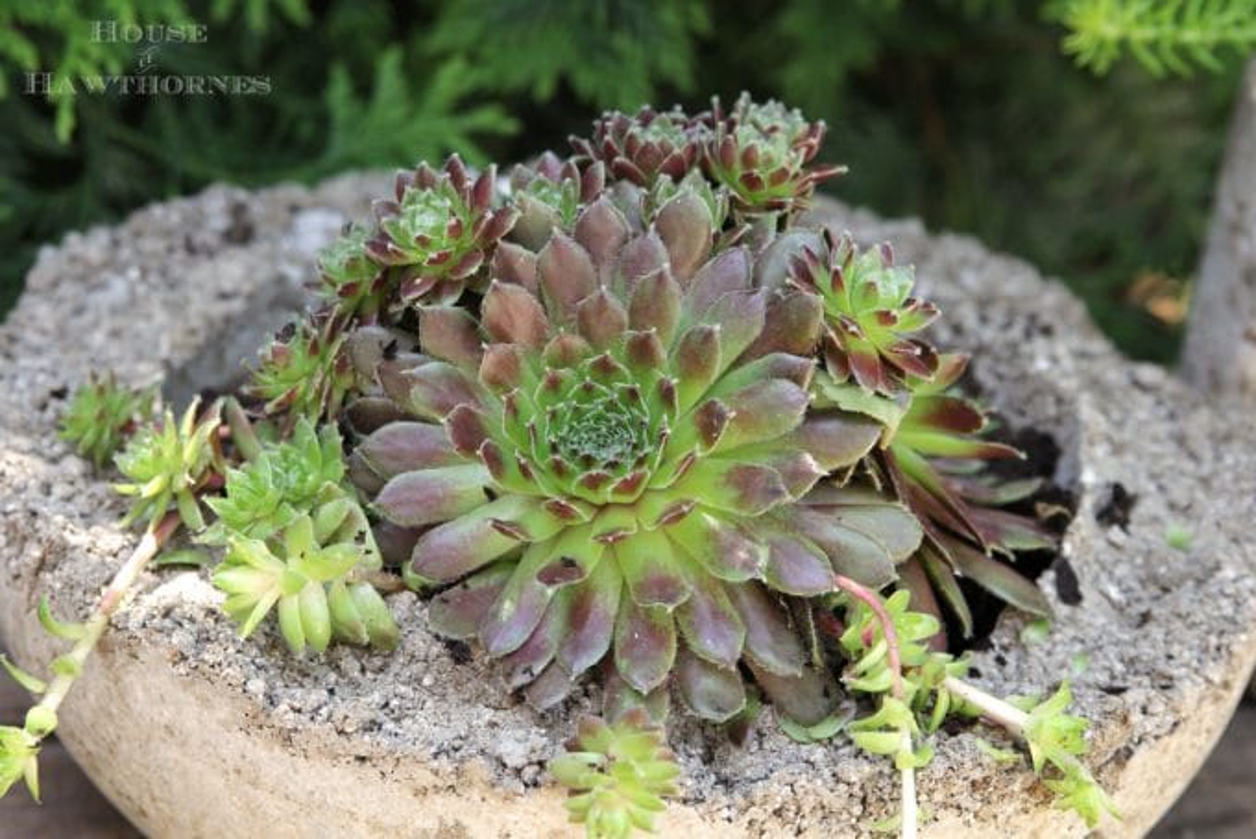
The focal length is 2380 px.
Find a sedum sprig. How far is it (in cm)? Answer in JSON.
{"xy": [104, 416], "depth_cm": 52.5}
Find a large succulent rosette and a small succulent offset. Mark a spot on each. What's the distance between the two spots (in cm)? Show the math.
Large succulent rosette: pixel (630, 468), depth ≈ 45.2 cm
Small succulent offset: pixel (300, 547), depth ≈ 46.5 cm
Difference in the image plane ≈ 6.7 cm
Depth difference = 46.5 - 45.2 = 1.3 cm
Total distance = √(difference in the image plane² + depth difference²) = √(6.7² + 1.3²) = 6.8 cm
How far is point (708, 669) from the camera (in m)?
0.462
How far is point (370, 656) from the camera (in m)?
0.479
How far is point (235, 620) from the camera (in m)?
0.472
